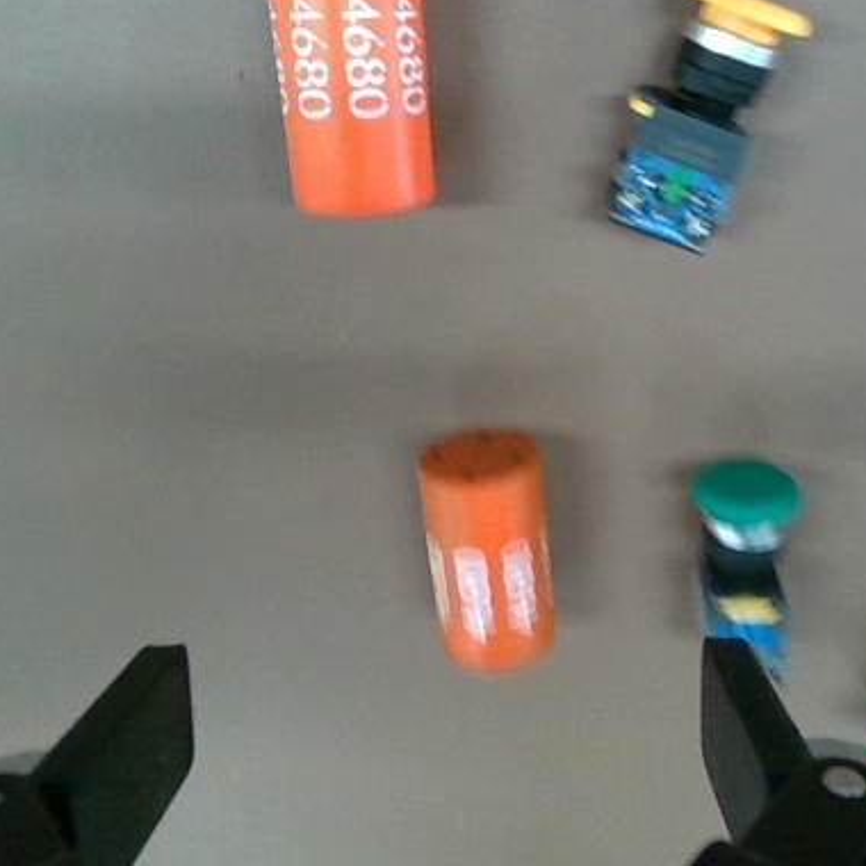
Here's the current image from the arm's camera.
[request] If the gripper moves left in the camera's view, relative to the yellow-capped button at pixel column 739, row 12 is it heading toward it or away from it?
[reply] away from it
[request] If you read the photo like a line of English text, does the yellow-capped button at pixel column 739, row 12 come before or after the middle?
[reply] after
